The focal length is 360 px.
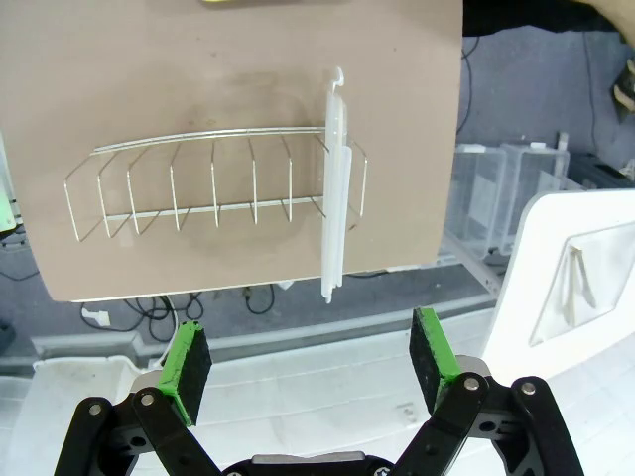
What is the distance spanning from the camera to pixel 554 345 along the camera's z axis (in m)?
0.78

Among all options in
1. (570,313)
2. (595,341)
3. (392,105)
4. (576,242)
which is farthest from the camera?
(595,341)

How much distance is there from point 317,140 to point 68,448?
1.299ft

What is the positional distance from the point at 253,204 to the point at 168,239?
0.12 meters

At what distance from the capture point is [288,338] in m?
1.72

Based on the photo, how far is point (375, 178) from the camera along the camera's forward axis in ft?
1.50

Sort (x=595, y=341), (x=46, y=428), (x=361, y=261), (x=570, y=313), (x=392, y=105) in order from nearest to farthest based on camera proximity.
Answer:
1. (x=392, y=105)
2. (x=361, y=261)
3. (x=570, y=313)
4. (x=595, y=341)
5. (x=46, y=428)

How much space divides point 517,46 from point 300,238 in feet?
4.92

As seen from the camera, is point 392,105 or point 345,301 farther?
point 345,301

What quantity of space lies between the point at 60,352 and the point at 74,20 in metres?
1.77

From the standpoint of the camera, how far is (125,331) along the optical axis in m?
1.53

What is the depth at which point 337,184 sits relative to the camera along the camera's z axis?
0.27 metres

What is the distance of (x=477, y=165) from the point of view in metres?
1.51

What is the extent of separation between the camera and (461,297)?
1.91m

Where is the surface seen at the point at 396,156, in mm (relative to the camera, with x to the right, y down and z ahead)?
(101, -112, 448)

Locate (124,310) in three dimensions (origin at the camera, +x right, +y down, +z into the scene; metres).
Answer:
(-0.889, 0.311, 1.477)

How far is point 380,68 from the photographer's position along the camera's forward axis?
390mm

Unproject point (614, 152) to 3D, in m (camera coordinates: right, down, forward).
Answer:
(1.874, -0.575, 1.661)

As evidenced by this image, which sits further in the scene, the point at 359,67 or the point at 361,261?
the point at 361,261

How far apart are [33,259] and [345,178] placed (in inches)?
64.26

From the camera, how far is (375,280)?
1.71 metres

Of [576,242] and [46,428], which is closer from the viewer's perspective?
[576,242]

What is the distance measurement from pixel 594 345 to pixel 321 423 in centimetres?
105.4
